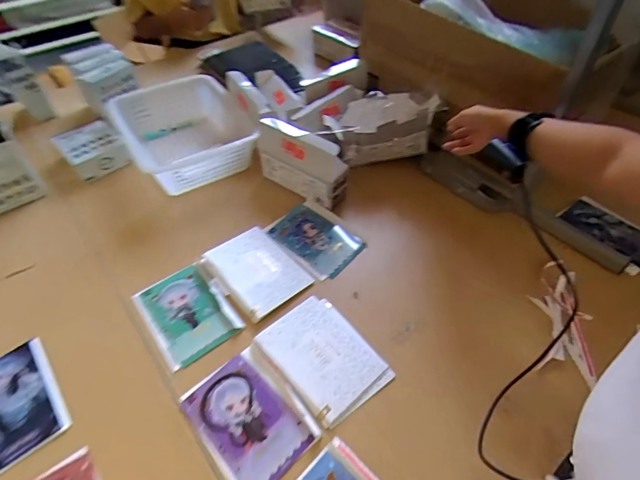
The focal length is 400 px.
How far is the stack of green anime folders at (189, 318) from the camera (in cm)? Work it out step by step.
Endpoints: (168, 276), (210, 351)
True size: about 14.6 cm
Size in pixels = sqrt((210 - 168)^2 + (351 - 276)^2) = 86 px
Depth = focal length * true size / size in pixels = 400 * 14.6 / 86 = 67.9 cm
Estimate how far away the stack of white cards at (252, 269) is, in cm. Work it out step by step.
Endpoints: (232, 238), (285, 302)
True size: about 15.1 cm
Size in pixels = sqrt((285 - 232)^2 + (302 - 238)^2) = 83 px
Depth = focal length * true size / size in pixels = 400 * 15.1 / 83 = 72.8 cm
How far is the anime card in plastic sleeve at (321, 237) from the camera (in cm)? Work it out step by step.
Endpoints: (288, 212), (347, 265)
True size: about 15.7 cm
Size in pixels = sqrt((347 - 288)^2 + (265 - 212)^2) = 79 px
Depth = focal length * true size / size in pixels = 400 * 15.7 / 79 = 79.5 cm
